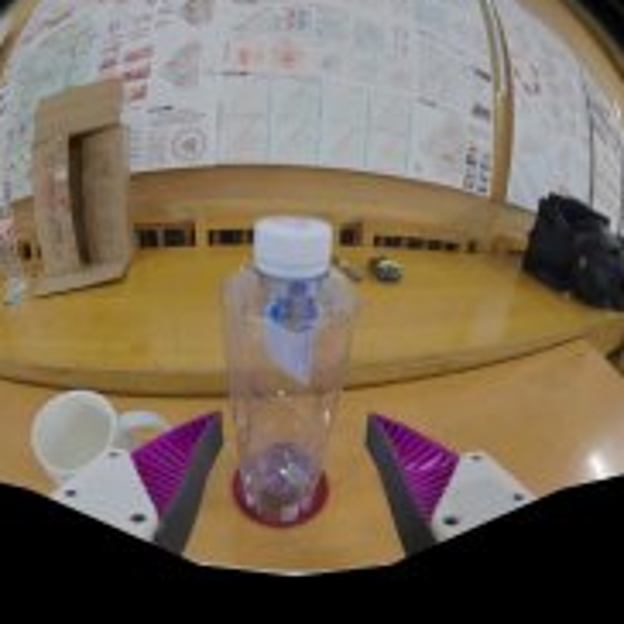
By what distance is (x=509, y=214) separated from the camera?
85.8 cm

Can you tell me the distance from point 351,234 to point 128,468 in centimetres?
76.5

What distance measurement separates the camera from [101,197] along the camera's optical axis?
1.507ft

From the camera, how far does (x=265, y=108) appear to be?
1.897 feet

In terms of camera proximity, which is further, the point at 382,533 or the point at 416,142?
the point at 416,142

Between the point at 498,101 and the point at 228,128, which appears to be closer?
the point at 228,128

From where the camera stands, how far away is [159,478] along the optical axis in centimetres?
8.6

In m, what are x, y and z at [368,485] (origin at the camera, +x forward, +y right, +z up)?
(0.254, 0.057, -0.169)

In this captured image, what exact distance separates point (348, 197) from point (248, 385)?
708 mm

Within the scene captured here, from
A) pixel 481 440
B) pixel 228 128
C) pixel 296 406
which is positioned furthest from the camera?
pixel 228 128

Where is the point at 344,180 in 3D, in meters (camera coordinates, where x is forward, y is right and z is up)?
(0.714, 0.087, 0.337)

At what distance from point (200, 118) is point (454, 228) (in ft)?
2.559

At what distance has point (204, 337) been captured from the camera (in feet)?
1.181

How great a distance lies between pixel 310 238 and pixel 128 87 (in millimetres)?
764

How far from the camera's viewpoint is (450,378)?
400mm

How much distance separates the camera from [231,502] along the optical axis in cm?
22.4

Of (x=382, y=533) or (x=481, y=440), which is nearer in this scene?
(x=382, y=533)

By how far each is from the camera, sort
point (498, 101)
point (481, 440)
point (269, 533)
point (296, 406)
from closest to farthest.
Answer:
1. point (296, 406)
2. point (269, 533)
3. point (481, 440)
4. point (498, 101)

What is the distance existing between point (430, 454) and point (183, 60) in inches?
32.33

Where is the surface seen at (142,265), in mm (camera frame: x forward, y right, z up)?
(553, -355, 96)

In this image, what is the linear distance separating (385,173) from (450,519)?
31.22 inches

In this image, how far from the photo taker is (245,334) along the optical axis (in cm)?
11.3

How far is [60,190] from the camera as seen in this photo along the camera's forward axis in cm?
38.0
